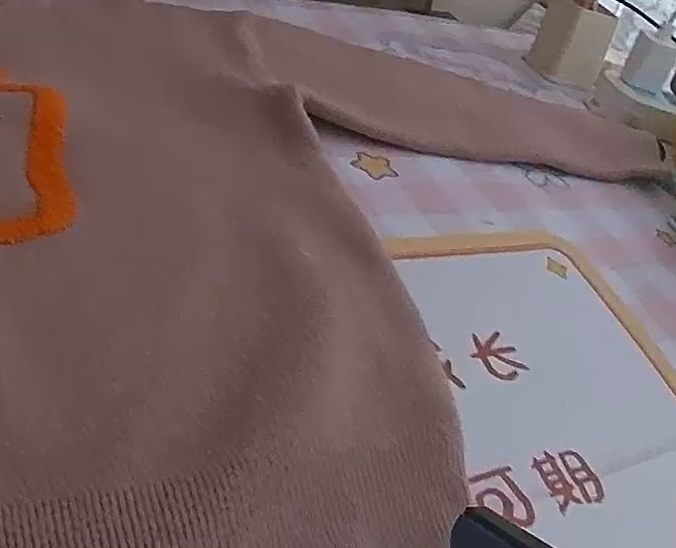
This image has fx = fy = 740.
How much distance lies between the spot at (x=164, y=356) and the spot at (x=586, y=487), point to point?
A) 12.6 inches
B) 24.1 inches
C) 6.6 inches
C
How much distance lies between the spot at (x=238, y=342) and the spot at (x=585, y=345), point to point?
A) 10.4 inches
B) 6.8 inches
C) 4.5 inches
B
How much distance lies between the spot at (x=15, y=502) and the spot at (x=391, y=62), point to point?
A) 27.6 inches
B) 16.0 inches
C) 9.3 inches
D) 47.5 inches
B
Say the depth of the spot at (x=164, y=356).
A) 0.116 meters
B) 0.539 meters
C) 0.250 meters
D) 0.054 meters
C
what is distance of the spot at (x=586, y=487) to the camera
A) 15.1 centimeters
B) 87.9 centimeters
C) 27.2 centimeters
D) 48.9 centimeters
C
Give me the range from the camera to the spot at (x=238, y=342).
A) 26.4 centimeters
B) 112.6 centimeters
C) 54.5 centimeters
A
